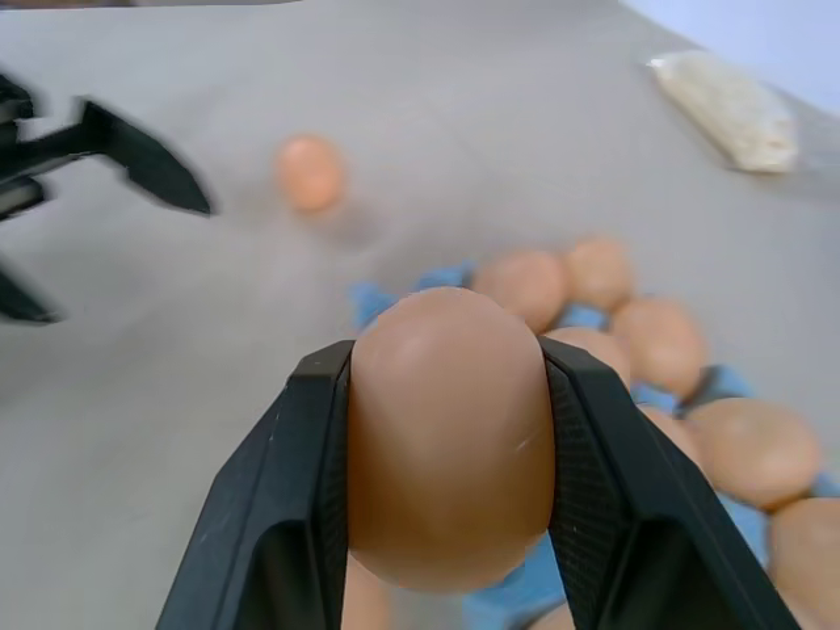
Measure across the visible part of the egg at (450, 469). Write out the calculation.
Physical span ~ 4.9 cm
Edge pixels: (450, 288), (450, 591)
Span in pixels = 591 - 288 = 303 px
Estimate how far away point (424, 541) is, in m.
0.076
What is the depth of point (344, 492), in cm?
7.6
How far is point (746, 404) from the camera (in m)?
0.203
